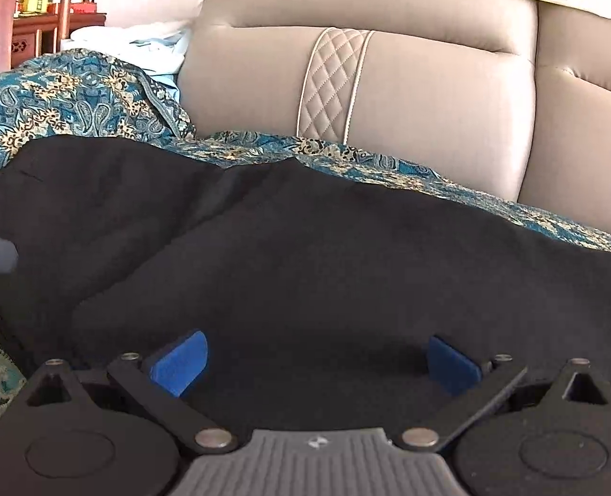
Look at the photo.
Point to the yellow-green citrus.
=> no yellow-green citrus in this image
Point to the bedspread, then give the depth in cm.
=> (38, 105), 39.7 centimeters
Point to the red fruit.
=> no red fruit in this image
